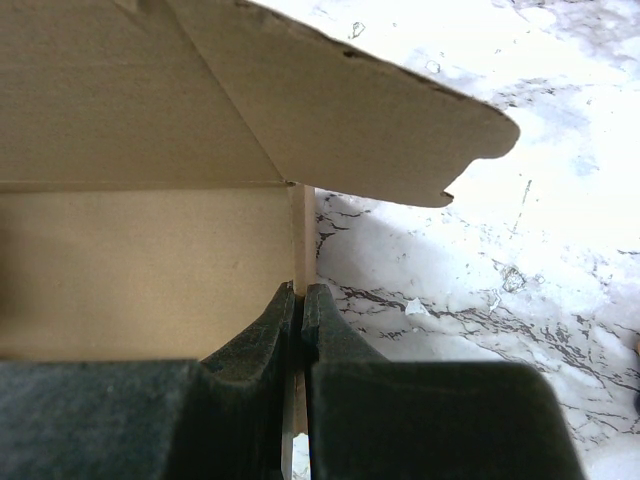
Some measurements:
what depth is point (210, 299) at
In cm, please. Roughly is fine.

18

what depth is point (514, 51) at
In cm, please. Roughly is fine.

17

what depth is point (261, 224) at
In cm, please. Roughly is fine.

18

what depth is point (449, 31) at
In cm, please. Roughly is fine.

18

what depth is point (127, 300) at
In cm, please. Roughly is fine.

19

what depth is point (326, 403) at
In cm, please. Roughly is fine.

3

